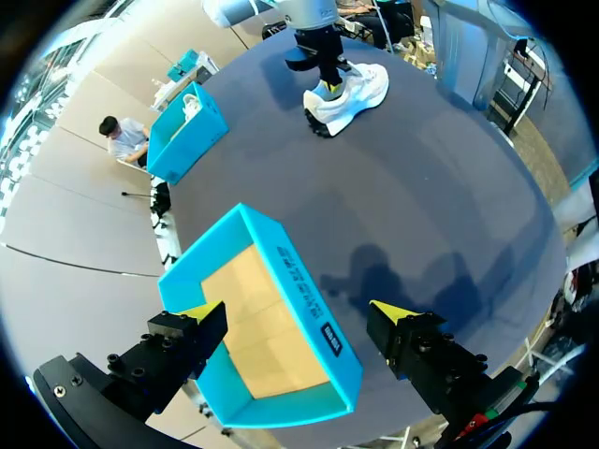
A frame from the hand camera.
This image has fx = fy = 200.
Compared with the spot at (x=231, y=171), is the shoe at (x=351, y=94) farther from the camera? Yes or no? no
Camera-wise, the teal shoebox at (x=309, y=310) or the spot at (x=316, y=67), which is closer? the teal shoebox at (x=309, y=310)
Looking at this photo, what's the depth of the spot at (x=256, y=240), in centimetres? 28.7 cm
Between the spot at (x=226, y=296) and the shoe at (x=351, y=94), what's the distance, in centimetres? 56.6 cm
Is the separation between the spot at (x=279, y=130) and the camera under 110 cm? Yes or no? yes
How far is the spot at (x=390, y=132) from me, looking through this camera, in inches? 15.3 in
